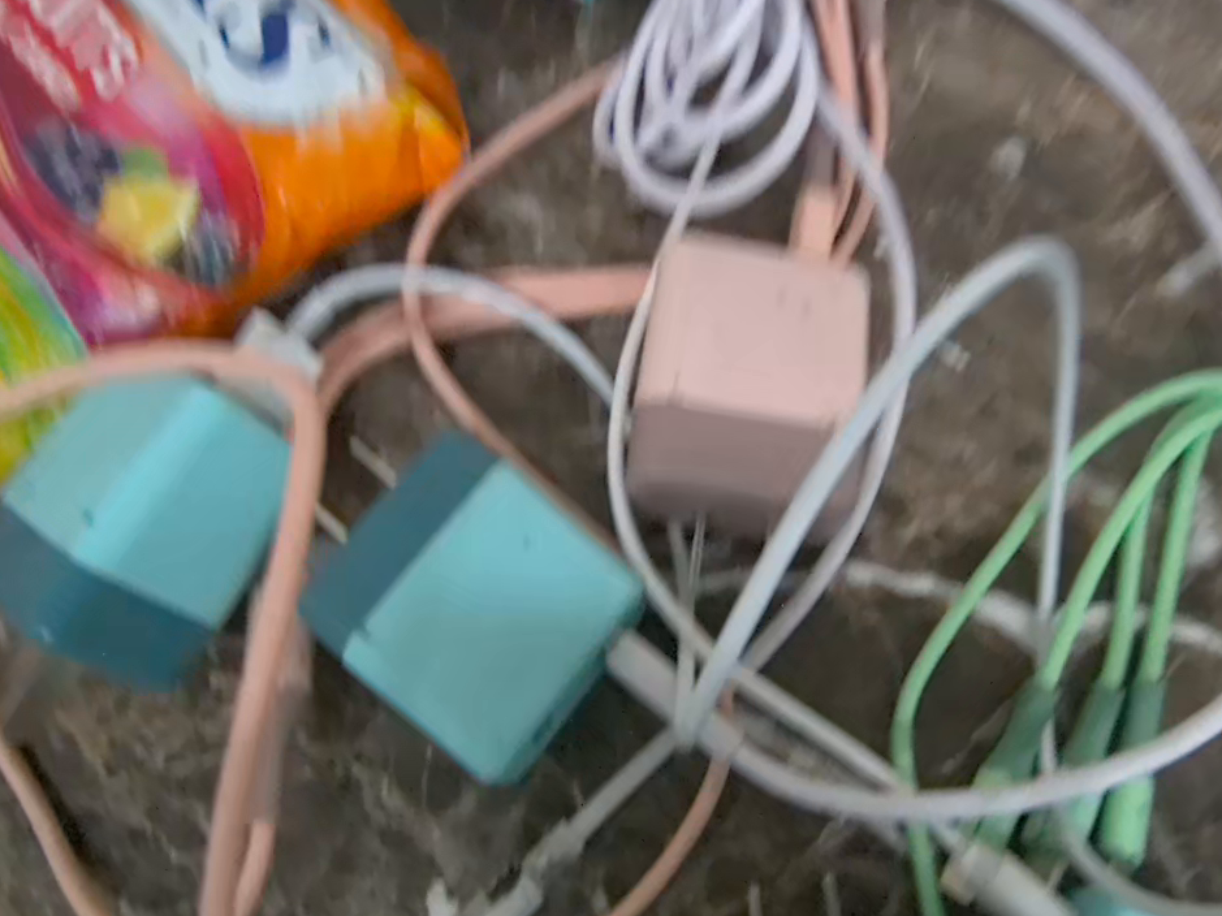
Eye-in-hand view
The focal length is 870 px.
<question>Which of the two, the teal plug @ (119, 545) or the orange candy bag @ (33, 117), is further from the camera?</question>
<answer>The orange candy bag.</answer>
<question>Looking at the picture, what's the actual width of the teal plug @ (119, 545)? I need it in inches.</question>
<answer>Approximately 1.6 in.</answer>
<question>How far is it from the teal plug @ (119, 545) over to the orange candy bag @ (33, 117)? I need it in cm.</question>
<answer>Approximately 8.9 cm.</answer>
